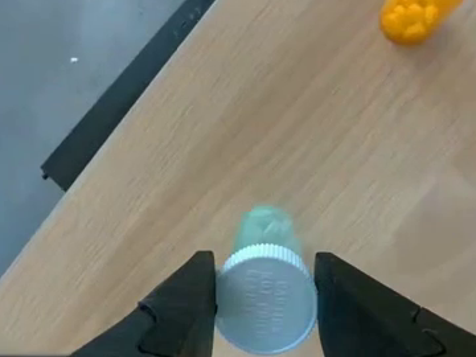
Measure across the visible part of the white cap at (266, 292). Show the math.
True span ≈ 2.7 cm
Edge pixels: (266, 243), (266, 353)
Span in pixels = 353 - 243 = 110 px
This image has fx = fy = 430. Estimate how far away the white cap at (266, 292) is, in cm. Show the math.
Depth = focal length * true span / span in pixels = 430 * 2.7 / 110 = 10.6 cm
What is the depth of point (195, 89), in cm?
17.5
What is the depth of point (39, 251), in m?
0.179
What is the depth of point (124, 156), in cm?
17.7
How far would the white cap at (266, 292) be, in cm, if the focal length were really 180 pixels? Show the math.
Depth = focal length * true span / span in pixels = 180 * 2.7 / 110 = 4.4 cm
